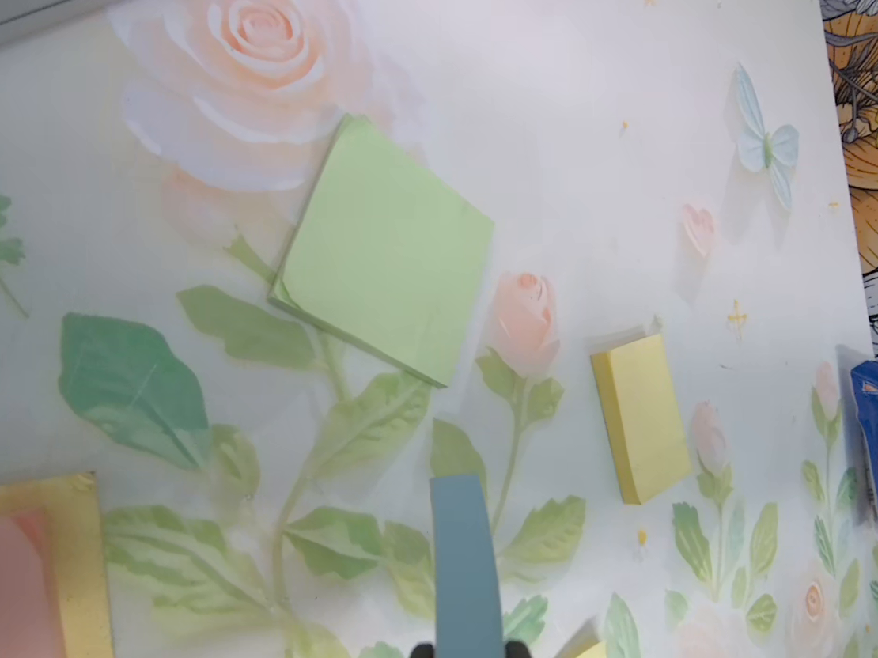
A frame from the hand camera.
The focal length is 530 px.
Q: Any idea how wide the green square at x=383, y=268 is? Measure in cm. A rough figure will do.
A: 8 centimetres.
Q: Of the two, the yellow square at x=646, y=433 and the green square at x=383, y=268, which one is farther back?
A: The yellow square.
Q: Looking at this picture, how long is the yellow square at x=646, y=433? Measure in cm. A rough figure will do.
A: 8 centimetres.
Q: How far from the green square at x=383, y=268 is the yellow square at x=646, y=433? Measure in cm. A rough figure will do.
A: 17 centimetres.
